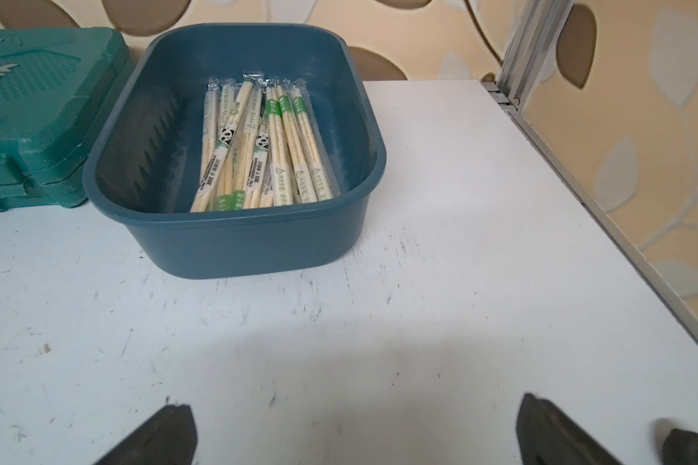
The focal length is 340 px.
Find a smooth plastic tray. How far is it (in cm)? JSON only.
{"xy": [142, 169], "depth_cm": 23.4}
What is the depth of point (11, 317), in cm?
19.3
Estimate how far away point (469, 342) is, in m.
0.20
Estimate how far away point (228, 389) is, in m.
0.18
